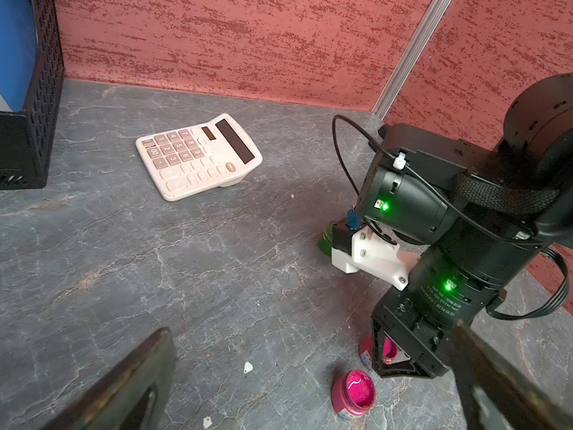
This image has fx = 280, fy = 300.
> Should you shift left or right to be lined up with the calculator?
Left.
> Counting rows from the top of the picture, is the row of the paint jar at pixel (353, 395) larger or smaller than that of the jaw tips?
Larger.
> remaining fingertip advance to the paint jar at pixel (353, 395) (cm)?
8.4cm.
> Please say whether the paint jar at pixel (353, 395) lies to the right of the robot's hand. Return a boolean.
True
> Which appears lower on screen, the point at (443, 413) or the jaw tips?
The point at (443, 413).
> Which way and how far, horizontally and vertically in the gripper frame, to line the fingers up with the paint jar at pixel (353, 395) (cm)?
Right by 4.0cm, then down by 19.5cm.
